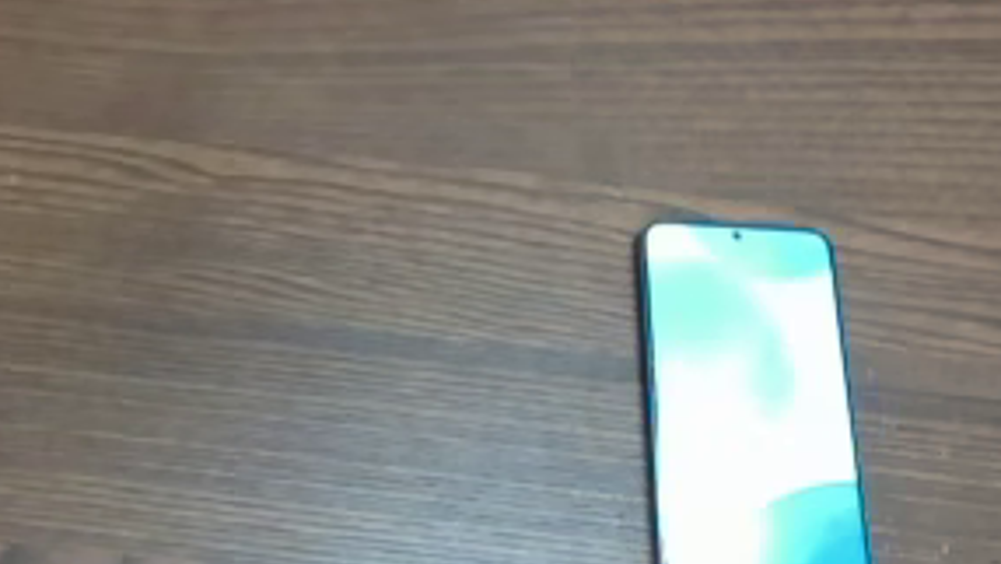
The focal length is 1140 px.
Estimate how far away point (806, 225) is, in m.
0.439
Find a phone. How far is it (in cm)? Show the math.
Pixel: (754, 457)
Edge pixels: (649, 439), (851, 426)
Apparent span = √((851 - 649)² + (439 - 426)²) = 202 px
Actual span ≈ 7.5 cm
Depth = focal length × actual span / apparent span = 1140 × 7.5 / 202 = 42.3 cm
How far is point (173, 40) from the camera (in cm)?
45.2
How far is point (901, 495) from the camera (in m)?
0.412
